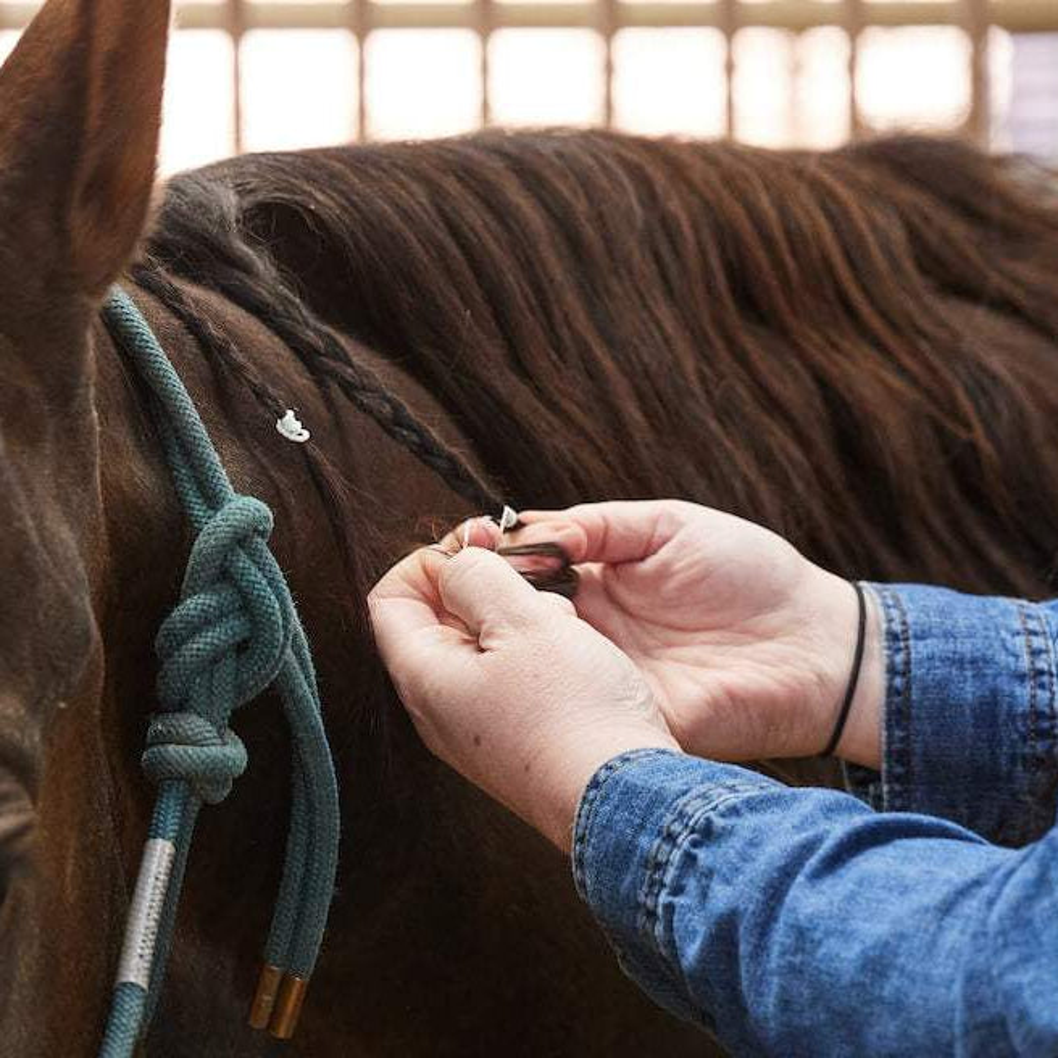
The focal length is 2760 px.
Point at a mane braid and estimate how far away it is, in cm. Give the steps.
Location: (291, 324)
Endpoints: (165, 218), (497, 508)
Size in pixels = √((497 - 165)² + (508 - 218)²) = 441 px
True size ≈ 21.5 cm
Distance from the camera = focal length × true size / size in pixels = 2760 × 21.5 / 441 = 134.6 cm
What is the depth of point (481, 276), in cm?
144.7
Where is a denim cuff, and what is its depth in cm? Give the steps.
Location: (644, 853)
Endpoints: (631, 976), (660, 750)
Size in pixels = √((660 - 631)² + (976 - 750)²) = 228 px
True size ≈ 9.2 cm
Distance from the camera = focal length × true size / size in pixels = 2760 × 9.2 / 228 = 111.4 cm
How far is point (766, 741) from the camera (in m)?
1.335
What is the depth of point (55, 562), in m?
1.081
